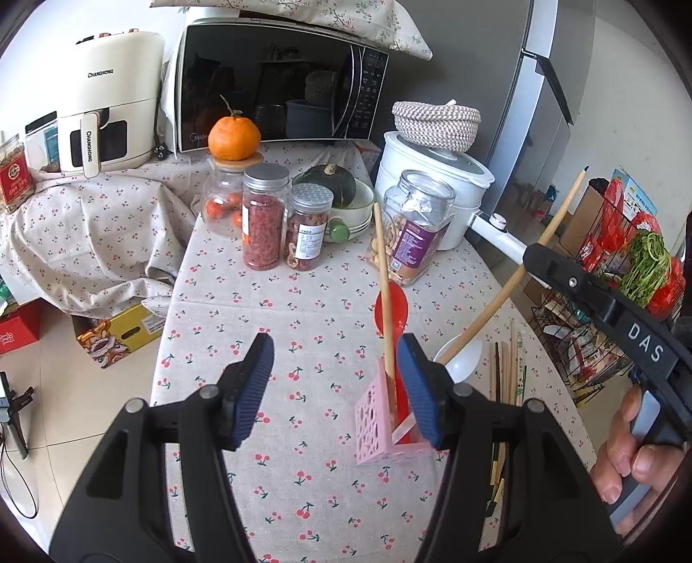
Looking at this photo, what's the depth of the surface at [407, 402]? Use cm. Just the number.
19.9
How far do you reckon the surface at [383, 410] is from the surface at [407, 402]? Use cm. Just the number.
4.4
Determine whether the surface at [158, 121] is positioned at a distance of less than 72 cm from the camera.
yes
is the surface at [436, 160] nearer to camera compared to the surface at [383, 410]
no
